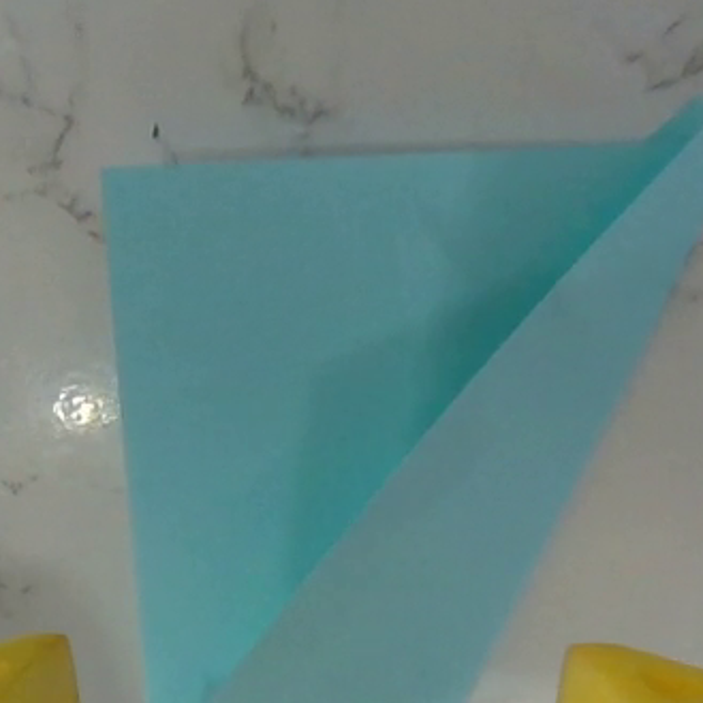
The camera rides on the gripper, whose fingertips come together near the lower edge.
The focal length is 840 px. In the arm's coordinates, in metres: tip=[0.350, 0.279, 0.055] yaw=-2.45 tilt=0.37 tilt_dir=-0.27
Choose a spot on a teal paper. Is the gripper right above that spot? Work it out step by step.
Teal paper: at (381, 353)
Where the gripper would land: (362, 590)
Gap right in the picture: about 0.001 m
Gap up in the picture: about 0.032 m
Picture right, in the arm's axes = (cos(yaw), sin(yaw)) = (cos(-2.45), sin(-2.45)) = (-0.770, -0.638)
Picture up, in the arm's axes = (-sin(yaw), cos(yaw)) = (0.638, -0.770)
Move = gap right * picture right + gap up * picture up = 0.001 * (-0.770, -0.638) + 0.032 * (0.638, -0.770) = (0.020, -0.025) m
Target = tip + move = (0.350, 0.279) + (0.020, -0.025) = (0.370, 0.254) m
Distance to move = sqrt(0.020^2 + (-0.025)^2) = 0.032 m
Lined up (within 0.02 m)? 0.032 >= 0.02, so no
